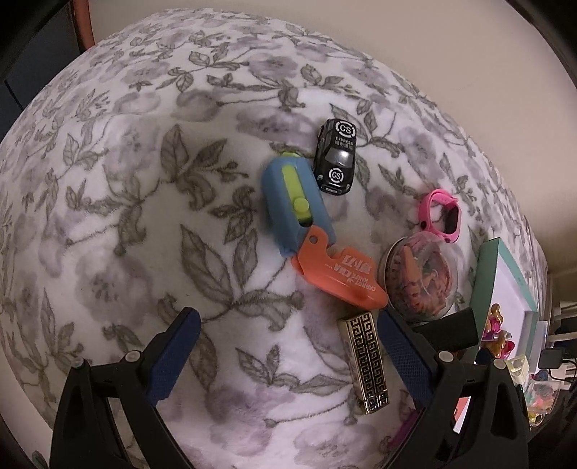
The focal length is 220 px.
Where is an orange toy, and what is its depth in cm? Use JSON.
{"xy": [345, 276], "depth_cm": 13.4}
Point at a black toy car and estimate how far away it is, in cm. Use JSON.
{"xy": [333, 166], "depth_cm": 15.8}
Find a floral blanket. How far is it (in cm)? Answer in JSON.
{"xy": [133, 214], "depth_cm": 13.7}
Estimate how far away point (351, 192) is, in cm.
17.5
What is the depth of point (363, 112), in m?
0.206
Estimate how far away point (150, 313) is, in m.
0.125
